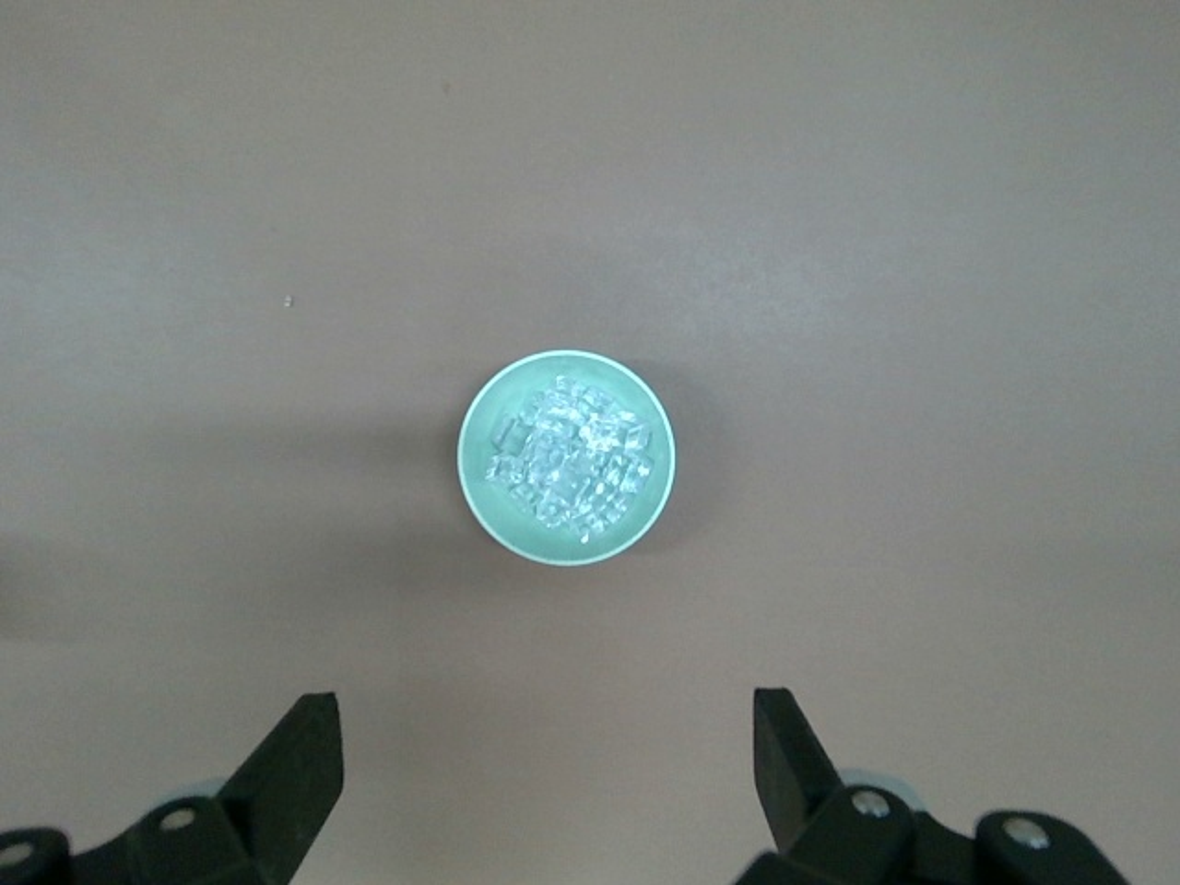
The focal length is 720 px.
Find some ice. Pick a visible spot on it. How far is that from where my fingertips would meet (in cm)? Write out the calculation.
Where the fingertips would meet: pixel (547, 705), depth ~ 16.4 cm
Ice: pixel (568, 463), depth ~ 47.0 cm
Ahead = object depth - fingertip depth = 47.0 - 16.4 = 30.6 cm
Right of the fingertips ~ -0.6 cm
Down from the fingertips ~ -4.8 cm
Straight-line distance = sqrt(ahead**2 + right**2 + down**2) = sqrt(30.6**2 + (-0.6)**2 + (-4.8)**2) = 31.0 cm
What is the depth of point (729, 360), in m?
0.48
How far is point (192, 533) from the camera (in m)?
0.51
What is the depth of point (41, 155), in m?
0.48
